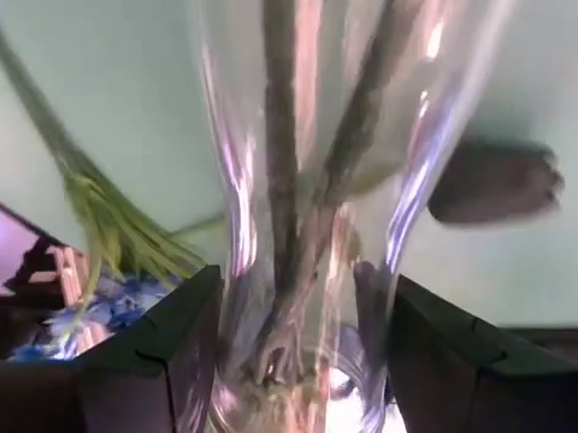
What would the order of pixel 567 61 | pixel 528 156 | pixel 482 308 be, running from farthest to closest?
pixel 482 308, pixel 528 156, pixel 567 61

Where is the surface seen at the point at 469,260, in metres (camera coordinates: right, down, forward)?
(0.097, 0.024, 0.219)

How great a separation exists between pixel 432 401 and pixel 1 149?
25.2 centimetres

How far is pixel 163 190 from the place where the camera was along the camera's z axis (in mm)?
222

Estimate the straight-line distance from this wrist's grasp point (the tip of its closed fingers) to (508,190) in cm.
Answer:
9.9

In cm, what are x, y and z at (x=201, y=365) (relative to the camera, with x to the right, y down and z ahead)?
(-1.9, 3.2, 8.2)

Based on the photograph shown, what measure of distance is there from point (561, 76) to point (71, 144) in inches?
8.46

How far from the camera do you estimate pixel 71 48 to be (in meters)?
0.149

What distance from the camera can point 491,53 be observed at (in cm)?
12.7

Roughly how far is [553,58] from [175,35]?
0.124m

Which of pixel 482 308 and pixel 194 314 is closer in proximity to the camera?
pixel 194 314

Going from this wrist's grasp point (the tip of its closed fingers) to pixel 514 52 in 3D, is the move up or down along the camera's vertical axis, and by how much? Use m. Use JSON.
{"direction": "up", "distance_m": 0.070}

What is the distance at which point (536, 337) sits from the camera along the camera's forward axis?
0.868ft

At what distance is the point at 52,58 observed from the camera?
0.507 feet

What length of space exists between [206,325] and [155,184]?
15.2 cm

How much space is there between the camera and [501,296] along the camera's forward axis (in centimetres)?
24.5

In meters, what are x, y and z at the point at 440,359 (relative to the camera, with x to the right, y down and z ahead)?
(0.028, 0.026, 0.073)

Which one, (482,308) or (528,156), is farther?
(482,308)

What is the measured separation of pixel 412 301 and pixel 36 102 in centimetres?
18.9

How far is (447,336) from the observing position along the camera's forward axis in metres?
0.071

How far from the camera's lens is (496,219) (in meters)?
0.166

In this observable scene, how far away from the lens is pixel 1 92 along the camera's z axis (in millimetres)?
176

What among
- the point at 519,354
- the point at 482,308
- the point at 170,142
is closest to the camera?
the point at 519,354

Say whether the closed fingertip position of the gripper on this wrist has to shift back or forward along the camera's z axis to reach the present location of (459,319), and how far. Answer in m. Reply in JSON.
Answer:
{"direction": "back", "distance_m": 0.033}

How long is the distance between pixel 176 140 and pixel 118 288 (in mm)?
132

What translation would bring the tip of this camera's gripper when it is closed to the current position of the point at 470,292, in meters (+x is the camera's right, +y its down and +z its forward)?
(0.108, 0.028, 0.137)

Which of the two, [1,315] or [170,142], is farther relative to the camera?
[1,315]
